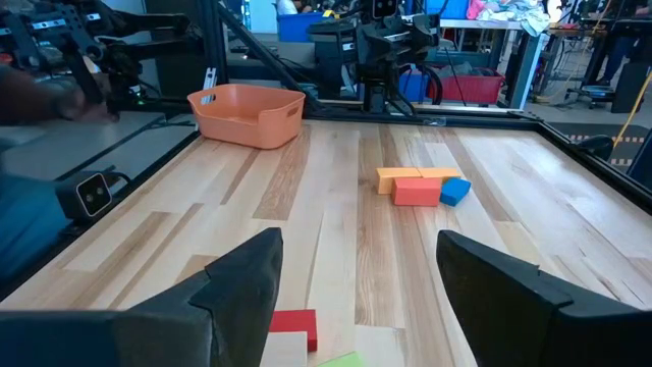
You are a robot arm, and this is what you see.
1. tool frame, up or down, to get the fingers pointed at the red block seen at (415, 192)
down
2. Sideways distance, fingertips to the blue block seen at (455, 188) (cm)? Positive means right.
+16.7
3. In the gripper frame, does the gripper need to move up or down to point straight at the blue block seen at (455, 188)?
down
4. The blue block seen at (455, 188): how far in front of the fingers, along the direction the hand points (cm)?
34.7
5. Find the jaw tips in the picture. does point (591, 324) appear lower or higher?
lower
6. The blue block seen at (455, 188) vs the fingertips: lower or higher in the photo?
higher
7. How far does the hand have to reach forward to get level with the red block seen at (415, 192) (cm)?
32.3
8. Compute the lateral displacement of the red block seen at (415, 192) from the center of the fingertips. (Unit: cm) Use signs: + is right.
+10.3
